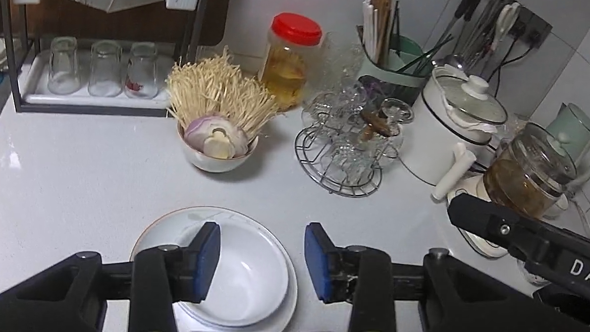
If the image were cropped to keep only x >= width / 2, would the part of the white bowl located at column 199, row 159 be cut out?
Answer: yes
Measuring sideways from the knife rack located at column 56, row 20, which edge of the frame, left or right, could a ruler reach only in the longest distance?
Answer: right
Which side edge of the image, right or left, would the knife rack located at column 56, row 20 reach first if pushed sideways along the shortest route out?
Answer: left
